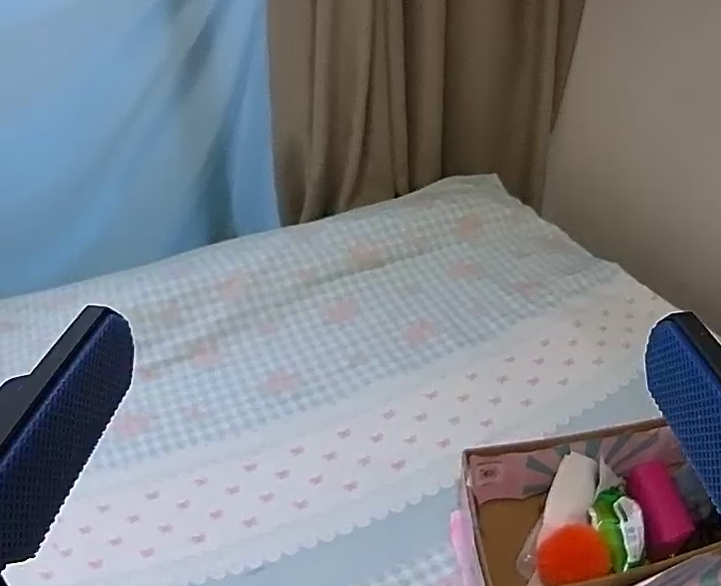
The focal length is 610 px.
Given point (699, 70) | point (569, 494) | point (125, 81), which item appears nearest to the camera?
point (569, 494)

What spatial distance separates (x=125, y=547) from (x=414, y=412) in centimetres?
39.7

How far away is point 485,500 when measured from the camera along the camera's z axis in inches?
25.25

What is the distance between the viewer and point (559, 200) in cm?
120.3

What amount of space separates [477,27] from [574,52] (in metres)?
0.192

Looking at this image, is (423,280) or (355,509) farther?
(423,280)

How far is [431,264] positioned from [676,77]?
1.671ft

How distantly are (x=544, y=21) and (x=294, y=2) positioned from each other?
46.2 cm

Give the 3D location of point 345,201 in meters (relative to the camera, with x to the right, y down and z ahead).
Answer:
(-0.026, -0.159, 1.063)

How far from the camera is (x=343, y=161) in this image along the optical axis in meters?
1.013

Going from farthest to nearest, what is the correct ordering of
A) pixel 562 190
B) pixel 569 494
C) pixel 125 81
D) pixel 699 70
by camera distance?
1. pixel 562 190
2. pixel 125 81
3. pixel 699 70
4. pixel 569 494

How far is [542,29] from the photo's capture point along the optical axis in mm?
998

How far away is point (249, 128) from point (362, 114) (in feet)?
0.789

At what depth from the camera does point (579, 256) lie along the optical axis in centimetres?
103.0

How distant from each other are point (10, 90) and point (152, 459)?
613 mm

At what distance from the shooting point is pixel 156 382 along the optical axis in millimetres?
827

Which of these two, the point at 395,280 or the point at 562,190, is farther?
the point at 562,190

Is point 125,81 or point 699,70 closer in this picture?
point 699,70

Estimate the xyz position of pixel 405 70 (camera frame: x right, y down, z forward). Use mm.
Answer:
(76, -380, 999)

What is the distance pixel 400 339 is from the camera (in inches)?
35.44

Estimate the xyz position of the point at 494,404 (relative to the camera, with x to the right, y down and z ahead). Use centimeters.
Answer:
(17.4, 15.2, 79.5)

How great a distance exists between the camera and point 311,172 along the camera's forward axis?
1.003m

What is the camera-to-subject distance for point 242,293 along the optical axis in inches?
37.11
